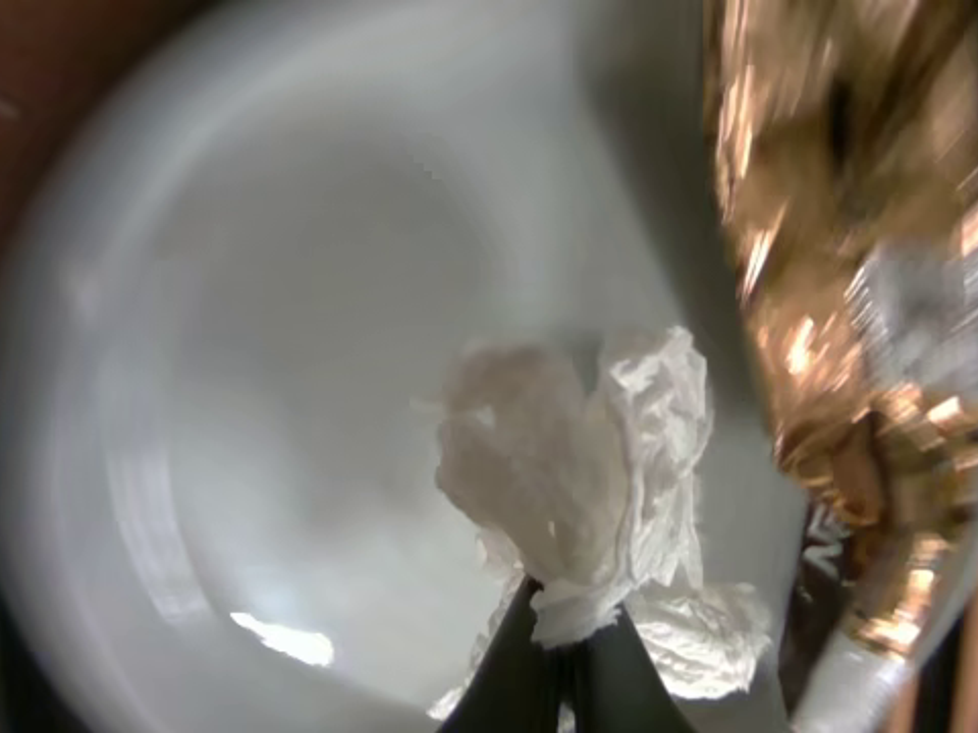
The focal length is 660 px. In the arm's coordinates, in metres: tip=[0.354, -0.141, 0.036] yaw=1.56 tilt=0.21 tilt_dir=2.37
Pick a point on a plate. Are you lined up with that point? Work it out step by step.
Plate: at (384, 182)
Going straight down, the gripper lands at: (539, 471)
Error right in the image ≈ -0.027 m
Error up in the image ≈ 0.058 m
Image right, in the arm's axes = (cos(yaw), sin(yaw)) = (cos(1.56), sin(1.56)) = (0.011, 1.000)
Image up, in the arm's axes = (-sin(yaw), cos(yaw)) = (-1.000, 0.011)
Move = error right × image right + error up × image up = -0.027 × (0.011, 1.000) + 0.058 × (-1.000, 0.011) = (-0.058, -0.026) m
Target = tip + move = (0.354, -0.141) + (-0.058, -0.026) = (0.296, -0.167) m
Distance to move = √((-0.058)² + (-0.026)²) = 0.064 m
Lined up (within 0.02 m)? 0.064 ≥ 0.02, so no
